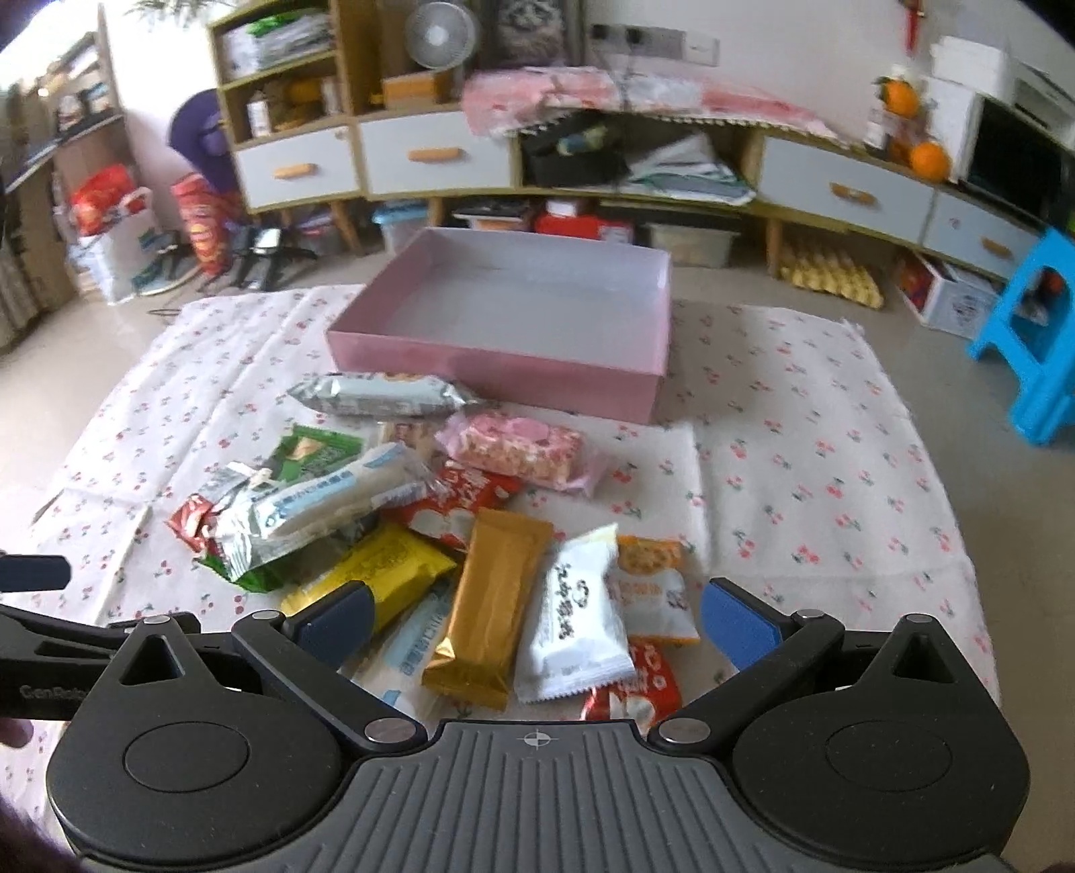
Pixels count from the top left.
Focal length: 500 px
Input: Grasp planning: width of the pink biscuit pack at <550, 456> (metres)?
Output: 0.038 metres
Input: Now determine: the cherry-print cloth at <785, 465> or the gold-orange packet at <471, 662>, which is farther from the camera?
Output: the cherry-print cloth
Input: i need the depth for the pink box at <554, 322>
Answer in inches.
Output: 16.6 inches
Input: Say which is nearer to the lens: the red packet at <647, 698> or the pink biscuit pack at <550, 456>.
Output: the red packet
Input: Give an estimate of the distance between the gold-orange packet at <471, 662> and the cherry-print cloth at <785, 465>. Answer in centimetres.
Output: 24.0 centimetres
